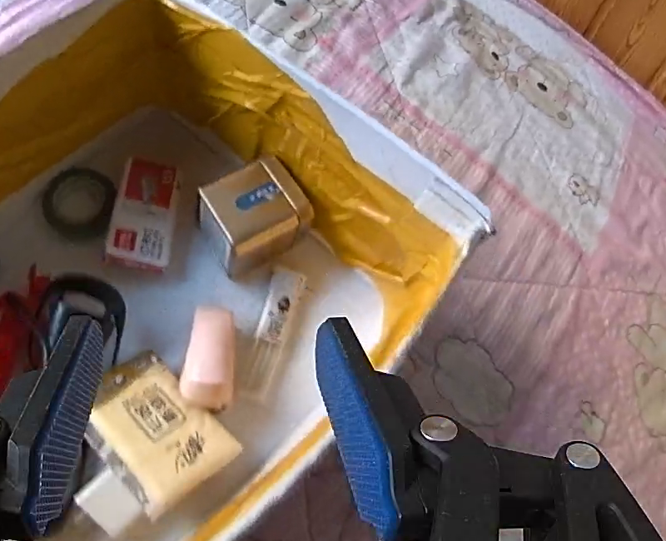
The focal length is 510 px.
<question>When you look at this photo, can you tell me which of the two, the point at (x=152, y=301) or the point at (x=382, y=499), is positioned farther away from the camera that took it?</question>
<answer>That would be the point at (x=152, y=301).</answer>
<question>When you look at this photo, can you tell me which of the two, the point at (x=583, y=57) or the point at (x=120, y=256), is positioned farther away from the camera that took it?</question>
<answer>That would be the point at (x=583, y=57).</answer>
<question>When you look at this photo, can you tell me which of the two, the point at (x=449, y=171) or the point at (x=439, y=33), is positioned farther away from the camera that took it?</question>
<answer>That would be the point at (x=439, y=33).</answer>
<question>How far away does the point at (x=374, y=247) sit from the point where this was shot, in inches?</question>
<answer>It's about 11.5 in away.</answer>
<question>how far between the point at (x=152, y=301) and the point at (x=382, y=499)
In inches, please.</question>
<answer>About 9.4 in.</answer>
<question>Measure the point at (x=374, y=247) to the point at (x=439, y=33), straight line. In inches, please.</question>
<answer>10.5 in or so.</answer>
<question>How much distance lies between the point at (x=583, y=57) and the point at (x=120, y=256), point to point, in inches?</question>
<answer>It's about 19.1 in.</answer>
